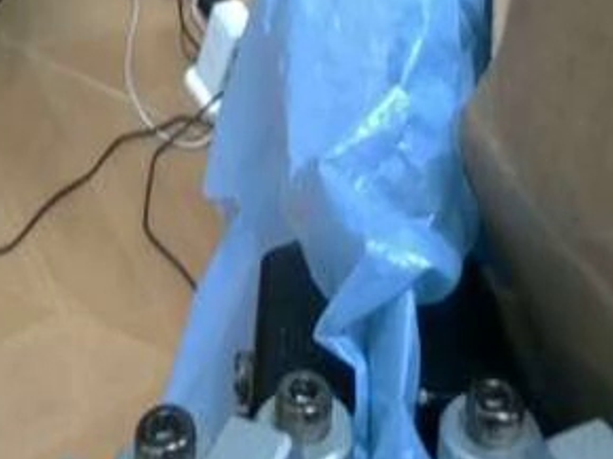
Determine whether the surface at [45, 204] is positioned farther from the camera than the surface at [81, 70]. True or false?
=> False
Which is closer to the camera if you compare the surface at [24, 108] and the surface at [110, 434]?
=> The surface at [110, 434] is in front.
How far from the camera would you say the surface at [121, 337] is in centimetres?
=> I'd estimate 108.3 cm.
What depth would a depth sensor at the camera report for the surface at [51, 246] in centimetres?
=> The depth is 111.2 cm.
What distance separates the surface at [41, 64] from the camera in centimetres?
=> 129.1 cm, roughly.
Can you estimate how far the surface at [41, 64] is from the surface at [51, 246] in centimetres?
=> I get 32.3 cm.
